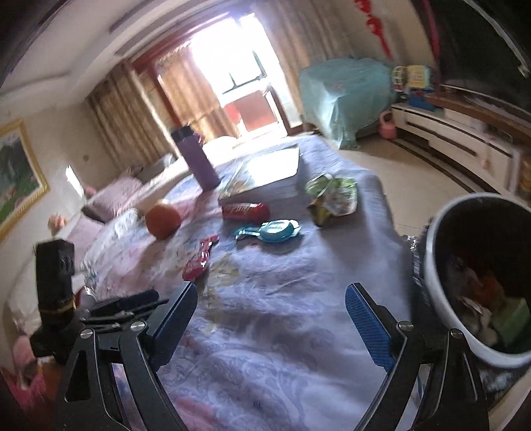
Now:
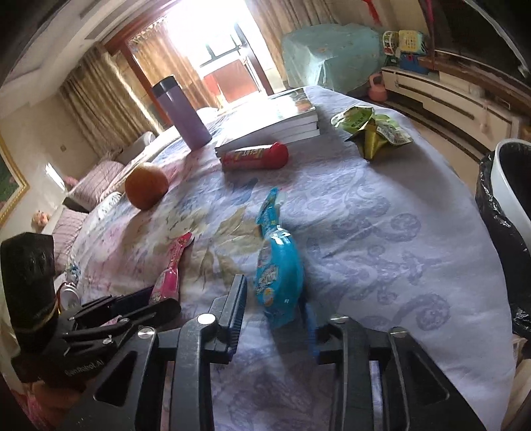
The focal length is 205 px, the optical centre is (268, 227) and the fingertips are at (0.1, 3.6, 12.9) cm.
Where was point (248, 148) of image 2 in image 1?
[240, 204]
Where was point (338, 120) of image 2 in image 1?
[310, 186]
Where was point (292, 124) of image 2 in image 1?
[277, 185]
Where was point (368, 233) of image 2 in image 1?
[296, 283]
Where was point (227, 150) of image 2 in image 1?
[226, 203]
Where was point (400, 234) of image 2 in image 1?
[317, 286]
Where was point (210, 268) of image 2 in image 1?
[201, 293]
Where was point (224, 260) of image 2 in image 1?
[210, 289]
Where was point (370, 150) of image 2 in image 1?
[320, 218]
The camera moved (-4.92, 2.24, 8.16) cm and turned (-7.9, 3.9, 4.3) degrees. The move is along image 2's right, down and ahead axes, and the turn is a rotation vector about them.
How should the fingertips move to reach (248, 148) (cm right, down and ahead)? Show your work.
Match in image 1: (240, 204)
Lens distortion: too large to triangulate
Depth by eye: about 24.9 cm
Right of the camera: about -2.6 cm
Down from the camera: about -10.1 cm
From the fingertips = (right, down, depth) - fingertips = (-2.6, -10.1, 24.9) - (0.1, 3.6, 12.9) = (-2.7, -13.7, 12.0) cm
Would the fingertips close on that exact spot? no
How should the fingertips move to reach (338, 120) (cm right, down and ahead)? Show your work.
Match in image 1: (310, 186)
Lens distortion: too large to triangulate
Depth by eye: about 20.8 cm
Right of the camera: about 8.2 cm
Down from the camera: about -12.5 cm
From the fingertips = (right, down, depth) - fingertips = (8.2, -12.5, 20.8) - (0.1, 3.6, 12.9) = (8.1, -16.1, 7.9) cm
Would the fingertips close on that exact spot? no
